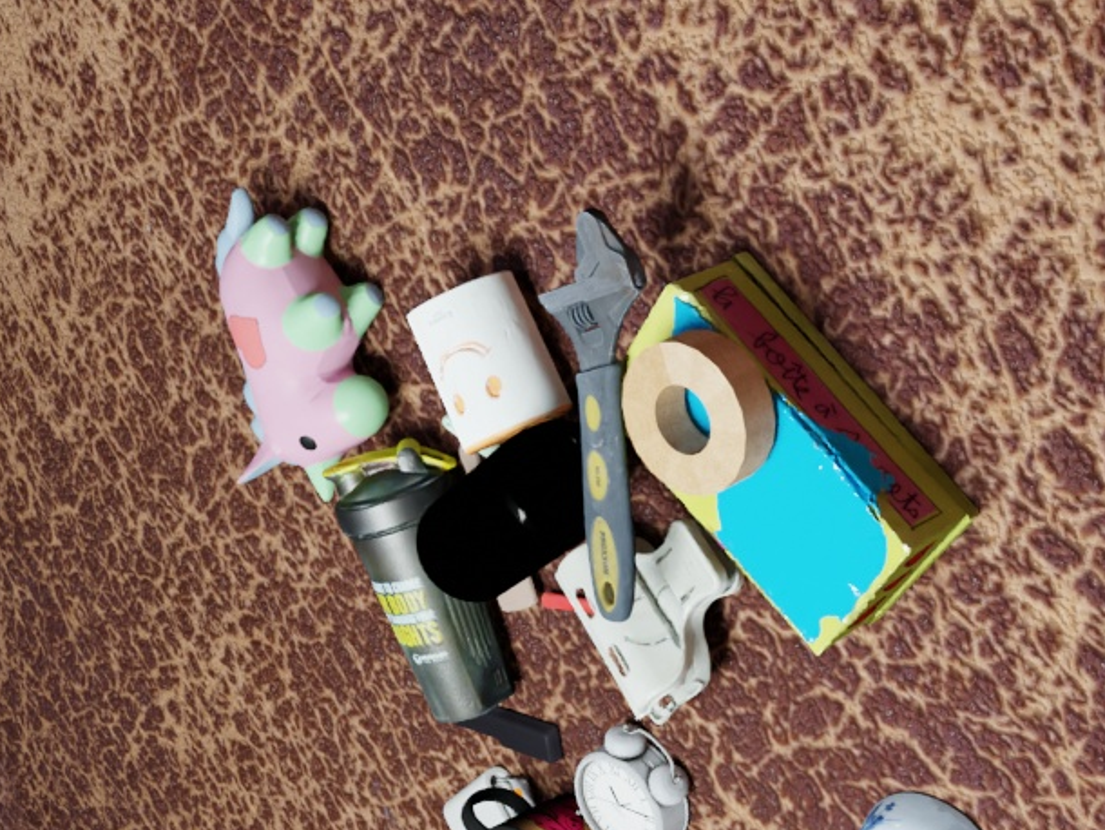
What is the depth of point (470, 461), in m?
1.277
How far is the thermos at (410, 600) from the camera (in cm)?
131.1
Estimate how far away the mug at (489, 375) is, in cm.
115.9
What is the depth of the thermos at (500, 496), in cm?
115.6
